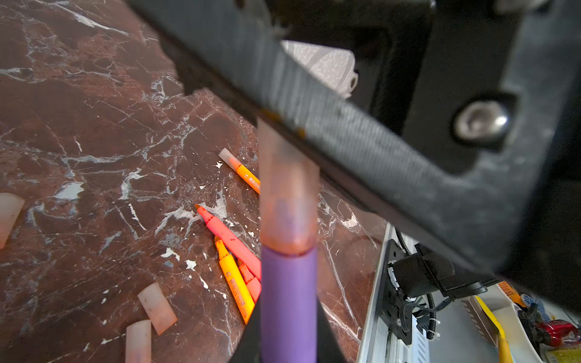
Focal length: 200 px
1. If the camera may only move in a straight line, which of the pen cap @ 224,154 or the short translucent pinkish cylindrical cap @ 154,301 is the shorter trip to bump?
The short translucent pinkish cylindrical cap.
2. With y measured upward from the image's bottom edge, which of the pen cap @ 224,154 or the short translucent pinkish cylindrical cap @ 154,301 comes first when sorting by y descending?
The pen cap.
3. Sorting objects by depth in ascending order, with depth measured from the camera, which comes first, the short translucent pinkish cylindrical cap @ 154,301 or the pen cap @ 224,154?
The short translucent pinkish cylindrical cap.
